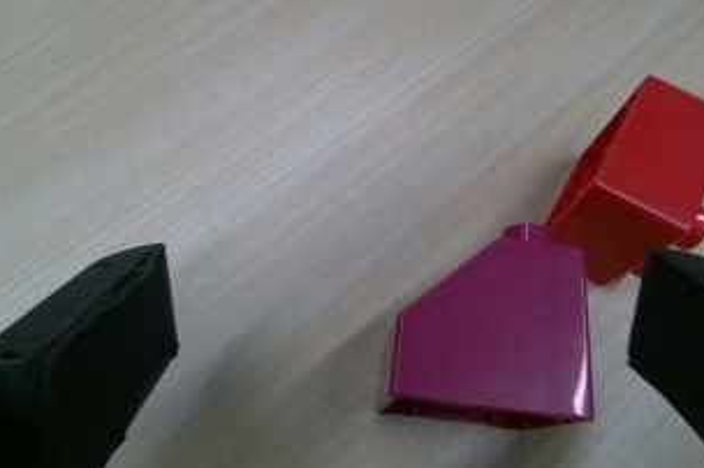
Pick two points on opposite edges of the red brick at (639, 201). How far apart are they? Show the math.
Real span: about 4.3 cm
Endpoints: (595, 283), (696, 98)
Span in pixels = sqrt((696 - 595)^2 + (283 - 98)^2) = 211 px
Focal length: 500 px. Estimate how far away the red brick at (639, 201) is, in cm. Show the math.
Depth = focal length * real span / span in pixels = 500 * 4.3 / 211 = 10.2 cm
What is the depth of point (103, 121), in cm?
13.3
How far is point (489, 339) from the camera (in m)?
0.083
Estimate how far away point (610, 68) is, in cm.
14.4
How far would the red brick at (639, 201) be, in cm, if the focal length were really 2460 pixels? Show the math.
Depth = focal length * real span / span in pixels = 2460 * 4.3 / 211 = 50.1 cm
